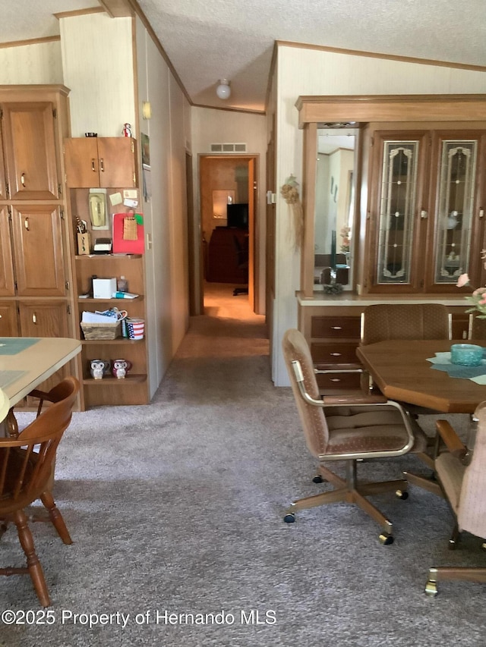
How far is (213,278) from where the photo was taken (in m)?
10.3

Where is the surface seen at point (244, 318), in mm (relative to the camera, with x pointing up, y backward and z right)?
(62, -7066, 26)

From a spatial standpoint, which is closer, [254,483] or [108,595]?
[108,595]

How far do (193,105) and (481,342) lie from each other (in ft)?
16.5

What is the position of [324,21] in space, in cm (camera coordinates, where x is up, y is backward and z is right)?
(202, -347, 55)

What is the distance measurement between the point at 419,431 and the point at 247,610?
1066 mm

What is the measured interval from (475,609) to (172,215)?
422 centimetres

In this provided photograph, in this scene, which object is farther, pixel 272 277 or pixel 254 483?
pixel 272 277

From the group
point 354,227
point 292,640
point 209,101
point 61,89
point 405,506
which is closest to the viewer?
point 292,640

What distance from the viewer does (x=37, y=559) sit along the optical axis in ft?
6.45

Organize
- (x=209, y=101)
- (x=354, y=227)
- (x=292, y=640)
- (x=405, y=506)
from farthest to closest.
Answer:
1. (x=209, y=101)
2. (x=354, y=227)
3. (x=405, y=506)
4. (x=292, y=640)

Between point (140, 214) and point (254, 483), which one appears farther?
point (140, 214)

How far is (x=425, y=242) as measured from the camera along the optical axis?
399 cm

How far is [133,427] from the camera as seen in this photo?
11.8 ft

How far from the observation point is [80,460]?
311 cm

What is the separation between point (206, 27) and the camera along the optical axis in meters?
3.78

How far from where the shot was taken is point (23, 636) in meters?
1.82

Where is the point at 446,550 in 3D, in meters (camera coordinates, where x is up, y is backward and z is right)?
(-0.98, -2.25, 0.88)

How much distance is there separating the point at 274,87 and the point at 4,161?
7.60ft

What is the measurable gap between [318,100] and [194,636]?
3407mm

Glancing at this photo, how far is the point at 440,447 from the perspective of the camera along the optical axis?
2.84 m

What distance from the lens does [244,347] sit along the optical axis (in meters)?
5.70

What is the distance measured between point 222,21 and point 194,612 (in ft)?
11.8
